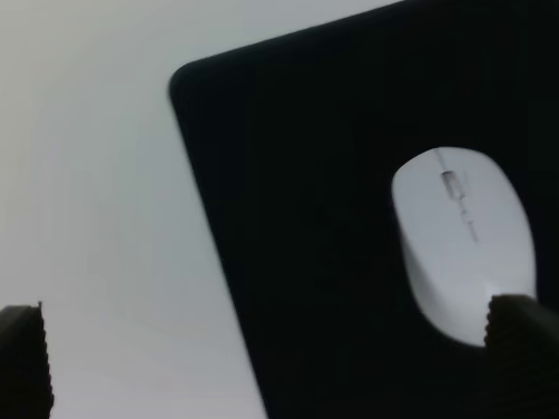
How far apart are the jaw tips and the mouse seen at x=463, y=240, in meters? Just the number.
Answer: 0.206
